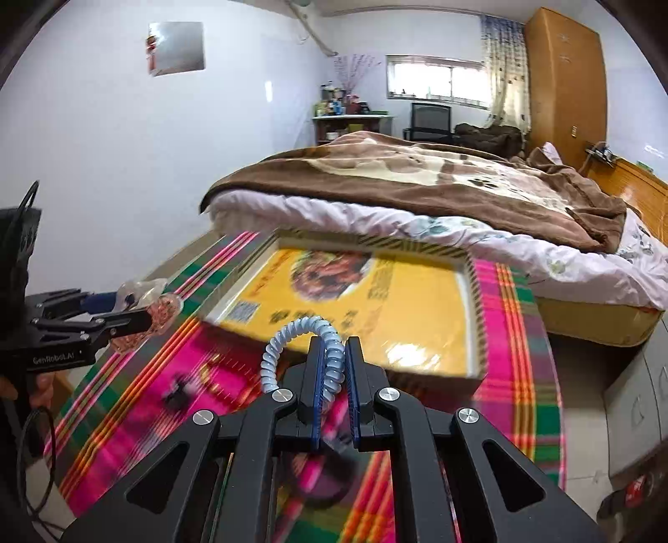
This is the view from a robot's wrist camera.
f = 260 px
How far is pixel (137, 191) from where the picture was taken?
Options: 1.01 meters | 2.12 meters
1.01 meters
At what distance from the camera does pixel (241, 155) appear?
Options: 0.25 meters | 1.63 meters | 0.47 meters | 0.88 meters
1.63 meters
How far does pixel (537, 326) lie from the point of view of this shot?
Options: 0.12 meters | 0.26 meters | 0.55 meters | 0.06 meters
0.26 meters
From the camera's viewpoint, is pixel (508, 423) closer in than pixel (285, 67)?
Options: Yes | No
Yes
Is pixel (401, 74) nearer to the point the photo was taken from than pixel (256, 133)?
Options: No | Yes
No
